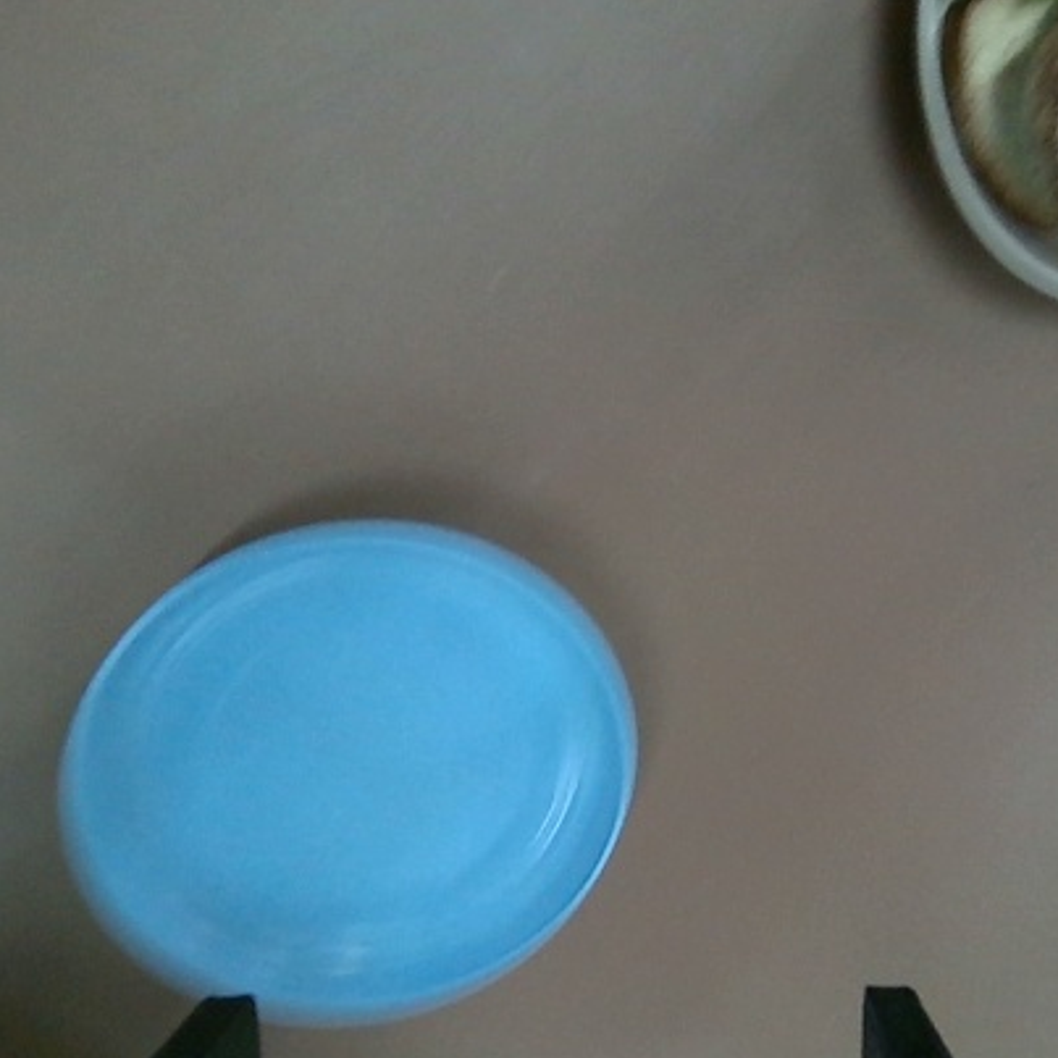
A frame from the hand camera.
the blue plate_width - 0.20 meters.
